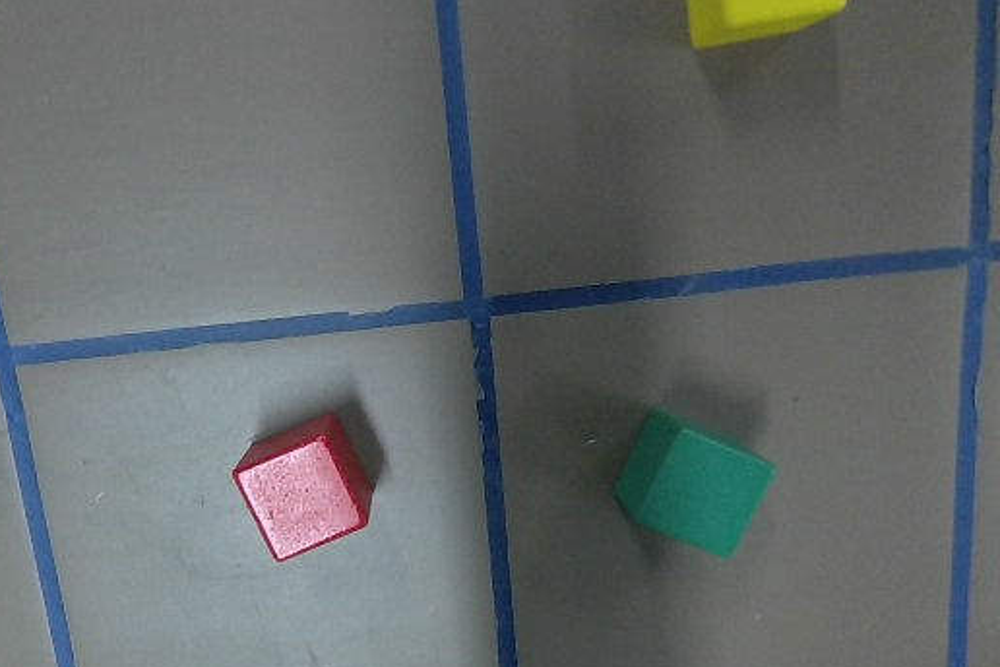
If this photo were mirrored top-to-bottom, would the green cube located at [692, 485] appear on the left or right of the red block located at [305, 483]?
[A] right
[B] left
A
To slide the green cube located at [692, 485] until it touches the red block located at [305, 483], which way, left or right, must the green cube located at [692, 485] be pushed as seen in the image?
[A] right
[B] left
B
